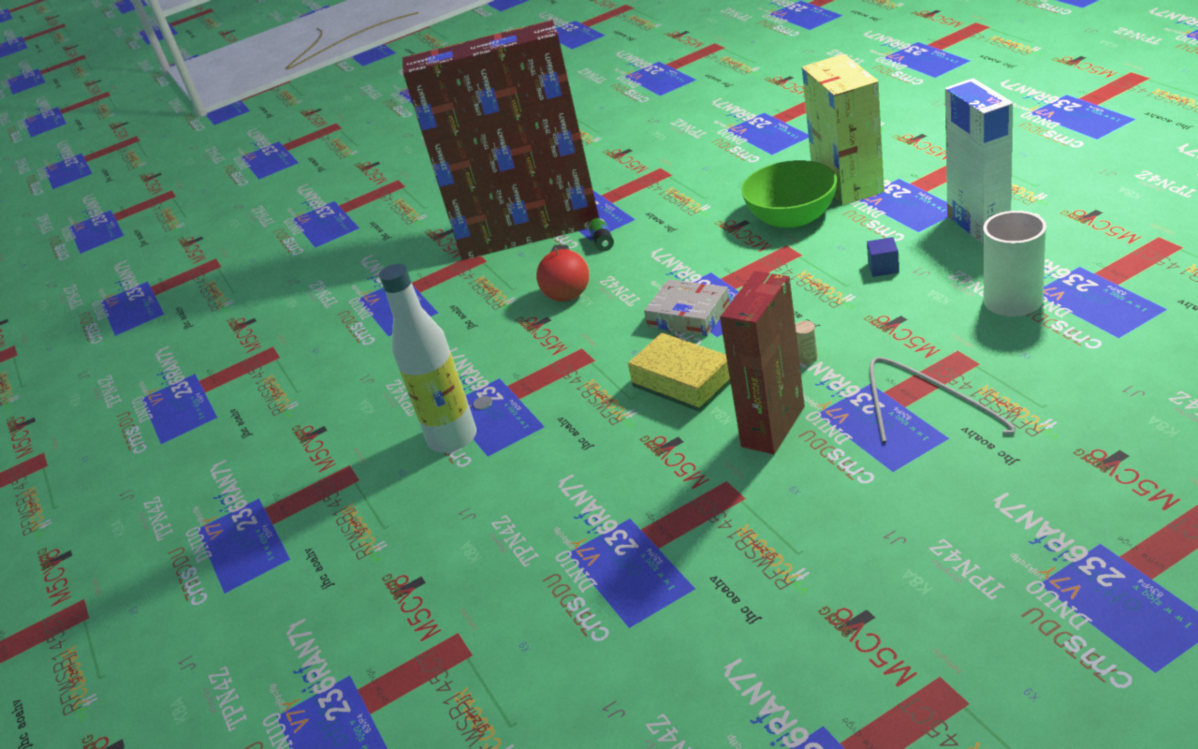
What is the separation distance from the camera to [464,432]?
1.352m

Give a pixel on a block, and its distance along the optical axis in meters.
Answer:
(883, 257), 1.446 meters

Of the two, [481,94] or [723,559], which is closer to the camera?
[723,559]

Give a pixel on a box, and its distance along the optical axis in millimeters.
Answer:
(763,360), 1175 millimeters

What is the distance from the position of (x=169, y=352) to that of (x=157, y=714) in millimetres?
655

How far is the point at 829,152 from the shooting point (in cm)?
159.0

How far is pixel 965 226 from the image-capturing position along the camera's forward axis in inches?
59.02

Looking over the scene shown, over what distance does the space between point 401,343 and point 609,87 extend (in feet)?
3.099

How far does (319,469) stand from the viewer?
1379 millimetres

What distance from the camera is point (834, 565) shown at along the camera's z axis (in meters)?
1.112

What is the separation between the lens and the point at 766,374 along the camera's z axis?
1.187 m

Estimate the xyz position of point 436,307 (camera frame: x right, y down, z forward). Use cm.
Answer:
(-22.1, -9.1, 160.7)

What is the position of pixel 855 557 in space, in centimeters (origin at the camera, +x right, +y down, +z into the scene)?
(24.3, 17.3, 111.5)

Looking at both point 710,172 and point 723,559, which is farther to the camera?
point 710,172

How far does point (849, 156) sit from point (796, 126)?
0.263 meters

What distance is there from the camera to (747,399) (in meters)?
1.215

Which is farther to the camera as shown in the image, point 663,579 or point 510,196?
point 510,196

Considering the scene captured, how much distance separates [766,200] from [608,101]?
19.47 inches

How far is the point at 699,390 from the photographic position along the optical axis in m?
1.309
